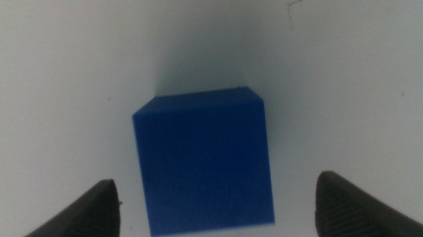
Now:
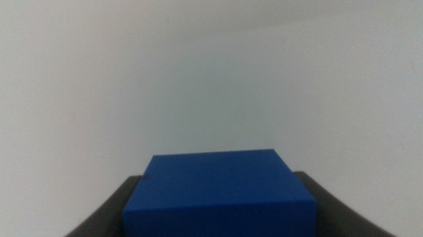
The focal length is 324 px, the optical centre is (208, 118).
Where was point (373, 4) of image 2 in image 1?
out of view
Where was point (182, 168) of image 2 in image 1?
moved
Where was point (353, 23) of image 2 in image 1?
out of view
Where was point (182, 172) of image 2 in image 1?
moved
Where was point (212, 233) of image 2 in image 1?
moved
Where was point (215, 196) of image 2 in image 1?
on the gripper
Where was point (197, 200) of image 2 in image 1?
on the gripper
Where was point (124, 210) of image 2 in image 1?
on the gripper
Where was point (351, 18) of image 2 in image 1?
out of view
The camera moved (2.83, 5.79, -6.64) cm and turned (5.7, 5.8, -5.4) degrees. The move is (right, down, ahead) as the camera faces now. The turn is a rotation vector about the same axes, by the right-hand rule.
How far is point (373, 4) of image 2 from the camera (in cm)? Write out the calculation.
Same point in image 1: out of view, so can't triangulate
Depth by eye ≈ 22.9 cm
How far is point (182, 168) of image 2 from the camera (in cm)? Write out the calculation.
Same point in image 1: it moved, so can't triangulate
Depth by eye ≈ 12.9 cm
